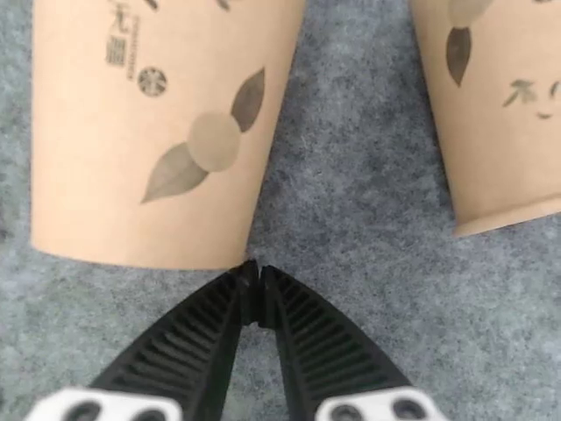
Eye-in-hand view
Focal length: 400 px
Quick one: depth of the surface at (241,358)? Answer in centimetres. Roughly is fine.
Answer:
13 centimetres.
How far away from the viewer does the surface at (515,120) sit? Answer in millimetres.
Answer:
93 millimetres.
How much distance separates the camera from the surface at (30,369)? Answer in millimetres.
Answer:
130 millimetres.
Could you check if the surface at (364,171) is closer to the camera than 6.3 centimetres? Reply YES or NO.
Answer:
NO.
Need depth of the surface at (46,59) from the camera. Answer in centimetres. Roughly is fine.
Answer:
8 centimetres.
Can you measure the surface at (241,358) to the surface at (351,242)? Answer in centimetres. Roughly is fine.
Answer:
5 centimetres.
